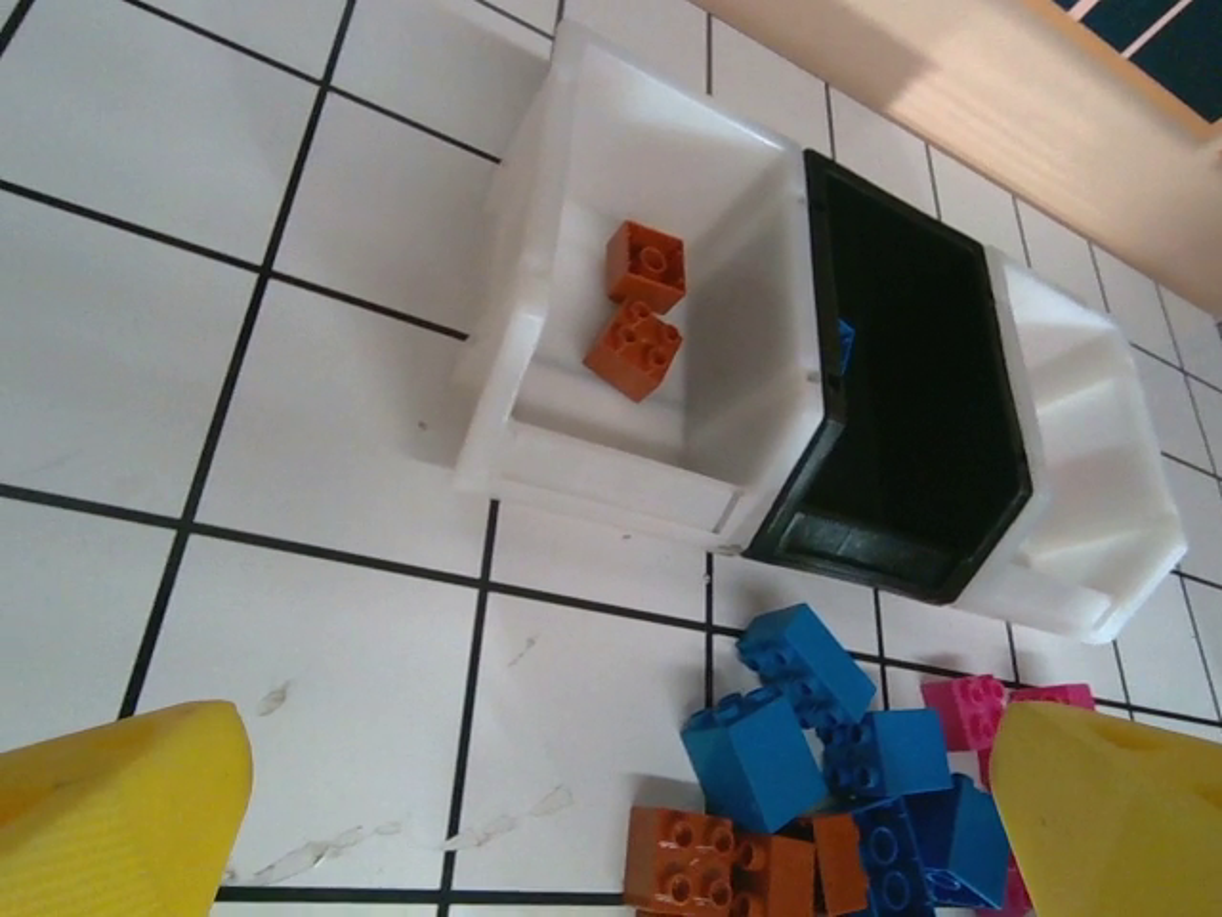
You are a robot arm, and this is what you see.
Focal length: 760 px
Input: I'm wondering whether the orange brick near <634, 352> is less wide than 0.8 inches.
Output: nope
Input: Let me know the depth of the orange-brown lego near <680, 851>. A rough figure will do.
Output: ~10 inches
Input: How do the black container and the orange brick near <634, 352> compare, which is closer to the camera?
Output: the orange brick
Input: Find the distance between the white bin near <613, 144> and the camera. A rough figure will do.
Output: ~13 inches
